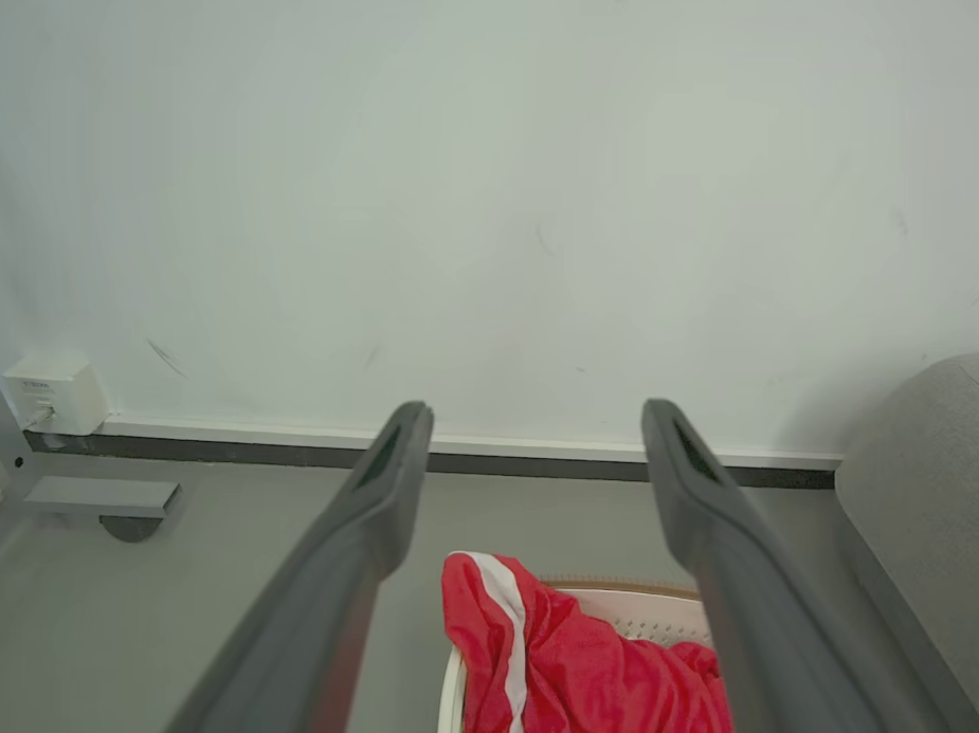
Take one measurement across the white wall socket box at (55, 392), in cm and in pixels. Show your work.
True span ≈ 10.9 cm
Endpoints: (43, 353), (69, 433)
Span in the image = sqrt((69 - 43)^2 + (433 - 353)^2) = 84 px
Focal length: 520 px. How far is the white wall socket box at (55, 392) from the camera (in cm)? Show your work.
Distance from the camera = focal length * true span / span in the image = 520 * 10.9 / 84 = 67.5 cm
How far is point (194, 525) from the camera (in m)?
0.661
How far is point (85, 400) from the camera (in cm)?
65.7
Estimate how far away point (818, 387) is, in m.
0.734
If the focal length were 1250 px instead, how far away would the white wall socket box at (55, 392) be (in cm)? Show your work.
Distance from the camera = focal length * true span / span in the image = 1250 * 10.9 / 84 = 162.2 cm
